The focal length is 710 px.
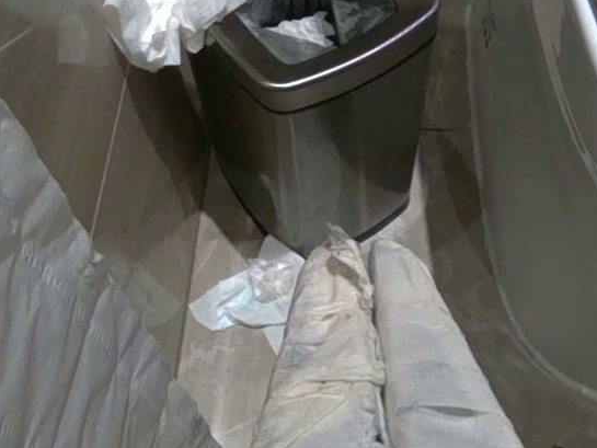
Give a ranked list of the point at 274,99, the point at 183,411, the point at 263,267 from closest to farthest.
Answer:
the point at 183,411, the point at 274,99, the point at 263,267

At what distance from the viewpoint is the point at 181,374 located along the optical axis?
722 millimetres

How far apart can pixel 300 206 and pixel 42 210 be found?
480mm

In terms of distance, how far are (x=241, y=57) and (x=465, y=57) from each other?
0.450m

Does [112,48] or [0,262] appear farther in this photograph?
[112,48]

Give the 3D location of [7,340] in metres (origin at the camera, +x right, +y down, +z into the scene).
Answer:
(-0.085, 0.034, 0.203)

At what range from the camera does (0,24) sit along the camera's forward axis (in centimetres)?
37.6

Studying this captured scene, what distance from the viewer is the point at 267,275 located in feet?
2.513

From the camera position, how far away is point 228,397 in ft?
2.333

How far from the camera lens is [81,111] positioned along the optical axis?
0.481m

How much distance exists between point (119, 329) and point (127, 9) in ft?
1.066

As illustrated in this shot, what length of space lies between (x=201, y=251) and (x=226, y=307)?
0.258ft

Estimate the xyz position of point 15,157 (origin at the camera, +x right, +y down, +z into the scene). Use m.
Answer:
(-0.078, -0.018, 0.198)

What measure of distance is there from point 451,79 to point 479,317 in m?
0.321

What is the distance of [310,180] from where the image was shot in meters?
0.643

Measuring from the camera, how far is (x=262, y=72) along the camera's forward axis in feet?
1.774

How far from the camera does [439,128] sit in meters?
0.862

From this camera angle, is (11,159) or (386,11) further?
(386,11)

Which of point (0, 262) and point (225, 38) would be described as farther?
point (225, 38)

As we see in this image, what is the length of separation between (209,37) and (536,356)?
44.2 centimetres

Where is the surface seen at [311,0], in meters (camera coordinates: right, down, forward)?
(0.014, -0.216, 0.711)

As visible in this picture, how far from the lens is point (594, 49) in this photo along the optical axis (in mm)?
387

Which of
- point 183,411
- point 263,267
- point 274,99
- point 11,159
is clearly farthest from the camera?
point 263,267
